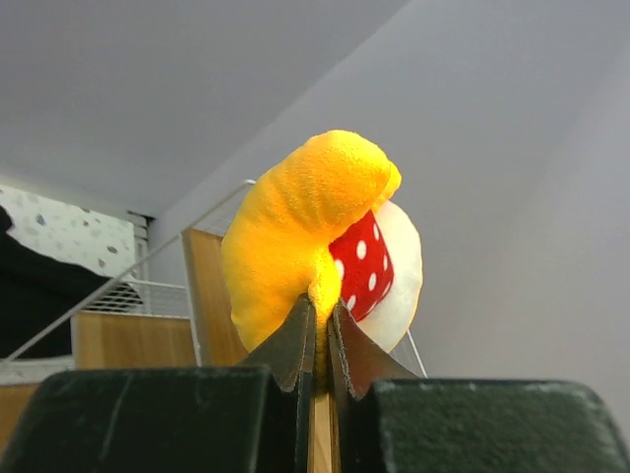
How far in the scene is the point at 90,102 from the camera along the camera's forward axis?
577mm

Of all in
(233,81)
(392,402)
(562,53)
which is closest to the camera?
(392,402)

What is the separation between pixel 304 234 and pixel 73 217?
0.722 meters

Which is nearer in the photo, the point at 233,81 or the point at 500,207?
the point at 500,207

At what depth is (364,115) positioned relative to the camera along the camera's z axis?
1.908ft

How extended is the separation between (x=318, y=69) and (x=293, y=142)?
0.128 metres

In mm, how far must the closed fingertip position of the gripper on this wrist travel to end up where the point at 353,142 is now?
56

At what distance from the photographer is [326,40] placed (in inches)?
23.82

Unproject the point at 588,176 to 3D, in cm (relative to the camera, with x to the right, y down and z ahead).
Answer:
(26.3, -6.5, 37.9)

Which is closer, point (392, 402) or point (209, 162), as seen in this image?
point (392, 402)

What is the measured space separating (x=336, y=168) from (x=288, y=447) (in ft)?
0.298

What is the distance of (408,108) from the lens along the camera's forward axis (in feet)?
1.752

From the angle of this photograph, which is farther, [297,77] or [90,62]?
[297,77]

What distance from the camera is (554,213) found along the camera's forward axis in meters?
0.390

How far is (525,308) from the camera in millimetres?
390

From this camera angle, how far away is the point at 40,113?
1.861 feet

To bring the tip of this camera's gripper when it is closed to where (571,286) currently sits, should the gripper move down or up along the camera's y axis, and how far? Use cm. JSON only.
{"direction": "down", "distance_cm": 2.4}

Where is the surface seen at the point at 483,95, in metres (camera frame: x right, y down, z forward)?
(0.196, -0.179, 0.468)

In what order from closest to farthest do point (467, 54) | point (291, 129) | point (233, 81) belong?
1. point (467, 54)
2. point (233, 81)
3. point (291, 129)

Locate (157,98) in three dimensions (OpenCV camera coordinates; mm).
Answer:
(-259, -227, 604)

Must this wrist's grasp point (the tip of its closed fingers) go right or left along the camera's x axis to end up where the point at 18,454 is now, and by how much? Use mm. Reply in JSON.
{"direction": "left", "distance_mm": 22}

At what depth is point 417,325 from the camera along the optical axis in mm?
457

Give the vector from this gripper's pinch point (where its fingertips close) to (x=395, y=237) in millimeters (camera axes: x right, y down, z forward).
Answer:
(37, -20, 40)

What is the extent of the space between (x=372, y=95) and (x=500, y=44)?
18.3 cm

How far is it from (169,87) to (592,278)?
0.607 metres

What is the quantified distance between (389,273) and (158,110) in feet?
1.900

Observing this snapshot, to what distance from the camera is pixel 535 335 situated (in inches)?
14.93
